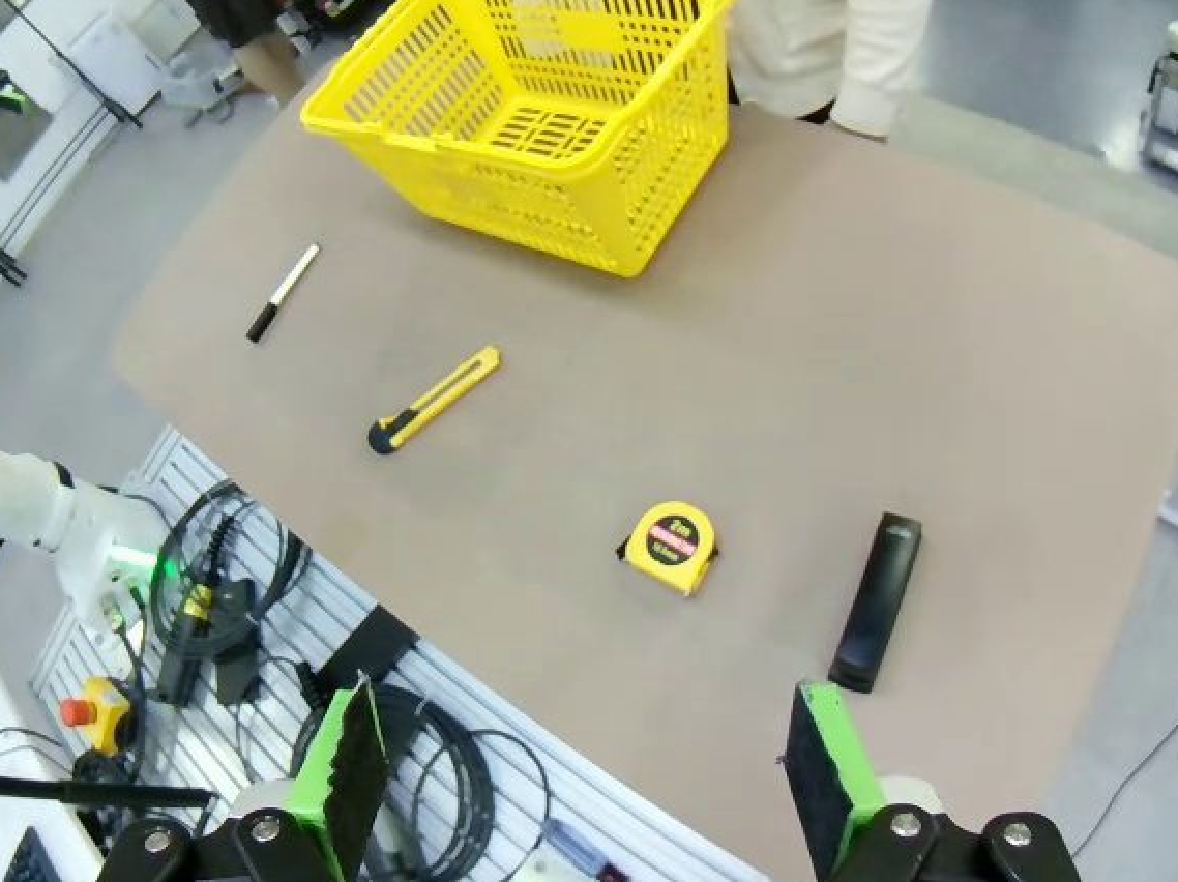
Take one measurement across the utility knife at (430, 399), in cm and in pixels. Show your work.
True span ≈ 14.6 cm
Opposite edges: (371, 448), (495, 348)
Span in the image = √((495 − 371)² + (448 − 348)²) = 159 px
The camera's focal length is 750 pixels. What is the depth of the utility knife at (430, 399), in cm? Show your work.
Distance from the camera = focal length × true span / span in the image = 750 × 14.6 / 159 = 68.9 cm
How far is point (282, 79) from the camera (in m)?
2.193
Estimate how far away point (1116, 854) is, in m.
0.995
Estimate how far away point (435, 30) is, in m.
0.708
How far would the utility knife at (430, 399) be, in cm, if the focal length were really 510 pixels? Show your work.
Distance from the camera = focal length × true span / span in the image = 510 × 14.6 / 159 = 46.8 cm
